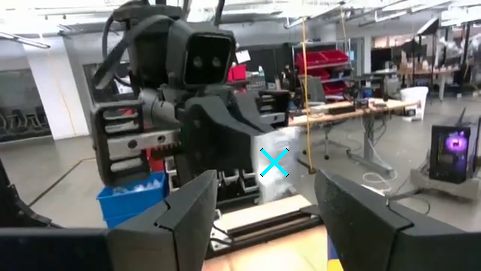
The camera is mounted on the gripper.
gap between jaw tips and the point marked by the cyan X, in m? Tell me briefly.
Measured from the fingertips, the point marked by the cyan X is 0.037 m away.
